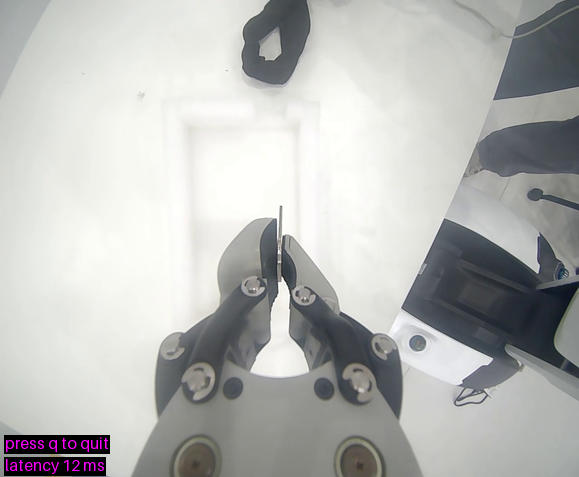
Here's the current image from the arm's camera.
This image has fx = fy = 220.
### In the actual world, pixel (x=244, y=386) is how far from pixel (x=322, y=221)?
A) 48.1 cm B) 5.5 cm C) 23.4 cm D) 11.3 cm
C

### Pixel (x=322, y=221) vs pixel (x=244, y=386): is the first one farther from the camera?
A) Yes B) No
A

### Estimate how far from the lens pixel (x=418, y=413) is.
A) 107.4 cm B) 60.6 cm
A

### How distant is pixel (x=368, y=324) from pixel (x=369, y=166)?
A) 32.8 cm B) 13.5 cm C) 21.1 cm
C

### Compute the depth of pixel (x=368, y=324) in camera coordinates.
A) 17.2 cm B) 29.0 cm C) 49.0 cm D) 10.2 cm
B

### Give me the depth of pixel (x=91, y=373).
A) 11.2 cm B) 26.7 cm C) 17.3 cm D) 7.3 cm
B

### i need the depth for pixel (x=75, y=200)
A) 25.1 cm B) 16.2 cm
A

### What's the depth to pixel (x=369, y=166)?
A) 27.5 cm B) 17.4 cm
A

